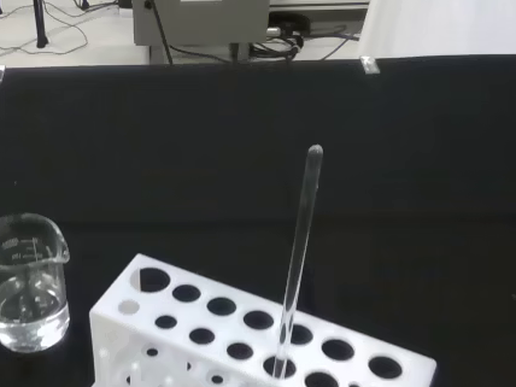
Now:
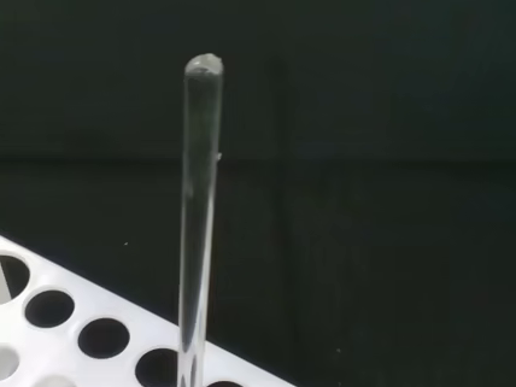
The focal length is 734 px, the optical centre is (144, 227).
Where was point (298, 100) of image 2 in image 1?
[296, 180]
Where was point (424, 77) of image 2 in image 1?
[378, 164]
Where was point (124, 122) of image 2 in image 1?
[180, 197]
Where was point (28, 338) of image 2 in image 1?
[178, 308]
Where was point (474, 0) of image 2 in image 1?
[406, 112]
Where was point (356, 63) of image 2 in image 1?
[331, 155]
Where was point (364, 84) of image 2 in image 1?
[339, 169]
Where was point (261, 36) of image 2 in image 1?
[264, 139]
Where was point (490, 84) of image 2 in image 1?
[422, 167]
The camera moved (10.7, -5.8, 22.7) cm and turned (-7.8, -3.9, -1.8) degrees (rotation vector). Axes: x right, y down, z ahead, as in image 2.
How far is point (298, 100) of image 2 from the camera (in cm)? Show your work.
Match in image 1: (296, 180)
Lens distortion: small
Corrected for the turn = (296, 180) rotated by (7.8, 3.9, 1.8) degrees = (355, 82)
Parallax in x = 355 - 298 = 57 px
Pixels from centre = 355 - 144 = 211 px
Depth = (focal length * move right - pixels from centre * move ahead) / parallax = (734 * 10.7 - 211 * 22.7) / 57 = (7853.8 - 4789.7) / 57 = 3064.1 / 57 = 53.8 cm
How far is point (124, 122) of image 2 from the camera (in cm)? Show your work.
Match in image 1: (180, 197)
Lens distortion: small
Corrected for the turn = (180, 197) rotated by (7.8, 3.9, 1.8) degrees = (234, 97)
Parallax in x = 234 - 124 = 110 px
Pixels from centre = 234 - 144 = 90 px
Depth = (focal length * move right - pixels from centre * move ahead) / parallax = (734 * 10.7 - 90 * 22.7) / 110 = (7853.8 - 2043) / 110 = 5810.8 / 110 = 52.8 cm
